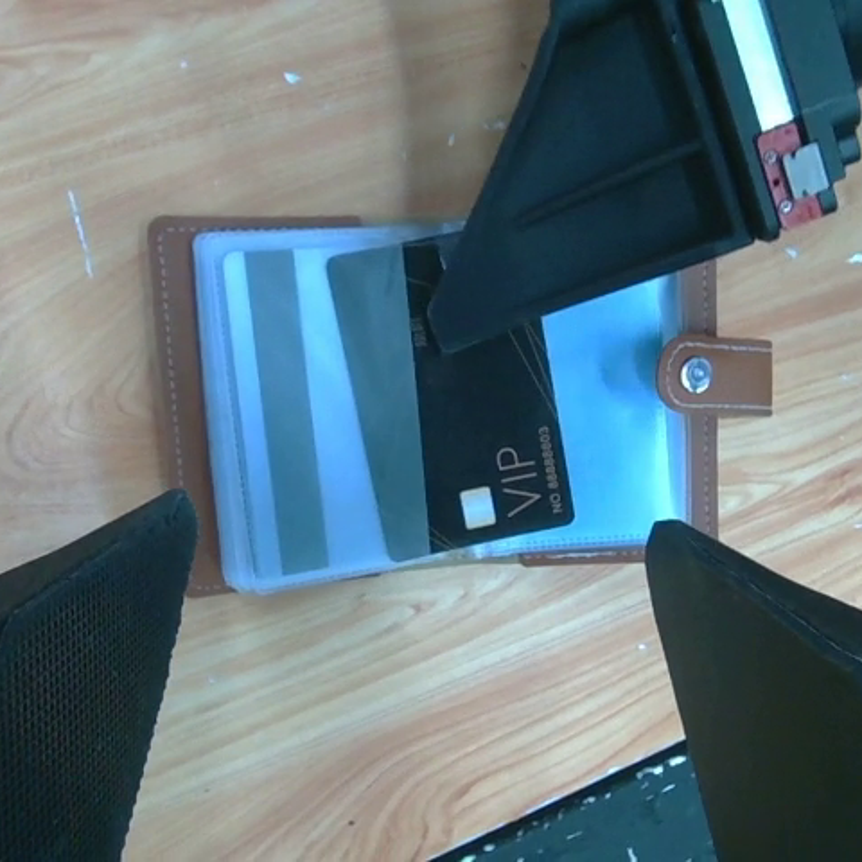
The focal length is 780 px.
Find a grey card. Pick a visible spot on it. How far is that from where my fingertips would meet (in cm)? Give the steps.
Where the fingertips would meet: at (421, 535), depth: about 14.9 cm
Grey card: at (365, 273), depth: about 20.5 cm
Forward = object depth - fingertip depth = 20.5 - 14.9 = 5.6 cm
Right of the fingertips: about -1.5 cm
Down from the fingertips: about -6.2 cm
Straight-line distance = sqrt(forward^2 + right^2 + down^2) = sqrt(5.6^2 + (-1.5)^2 + (-6.2)^2) = 8.5 cm
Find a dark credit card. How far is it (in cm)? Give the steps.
Pixel: (492, 449)
Edges: (418, 397), (552, 384)
Apparent span = sqrt((552 - 418)^2 + (397 - 384)^2) = 135 px
True span: about 3.7 cm
Depth = focal length * true span / apparent span = 780 * 3.7 / 135 = 21.4 cm
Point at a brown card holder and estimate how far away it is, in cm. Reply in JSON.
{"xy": [737, 395], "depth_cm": 21.2}
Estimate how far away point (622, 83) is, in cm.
16.8
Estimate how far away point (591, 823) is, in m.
0.258
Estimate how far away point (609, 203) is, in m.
0.177
